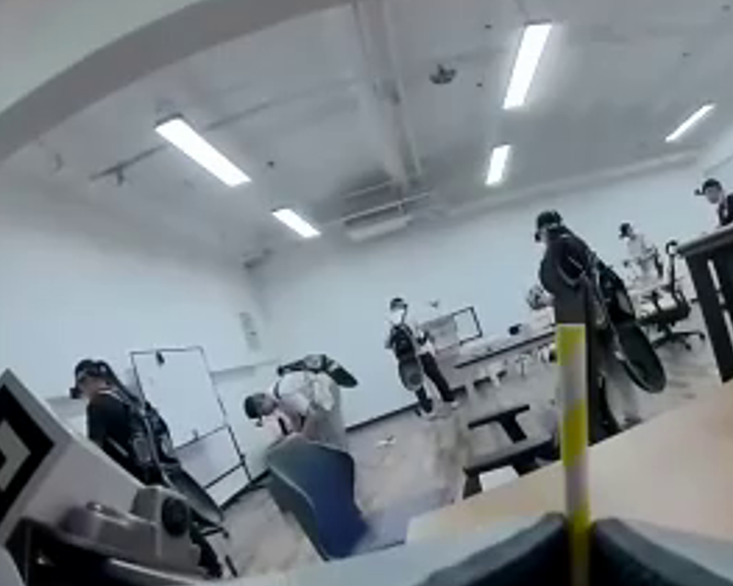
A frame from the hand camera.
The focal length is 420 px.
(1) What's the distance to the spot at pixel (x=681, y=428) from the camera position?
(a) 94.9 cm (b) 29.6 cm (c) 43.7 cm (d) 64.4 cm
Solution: c
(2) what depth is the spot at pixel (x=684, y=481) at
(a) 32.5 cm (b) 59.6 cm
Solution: a
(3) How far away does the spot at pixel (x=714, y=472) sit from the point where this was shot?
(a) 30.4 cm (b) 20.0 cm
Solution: a
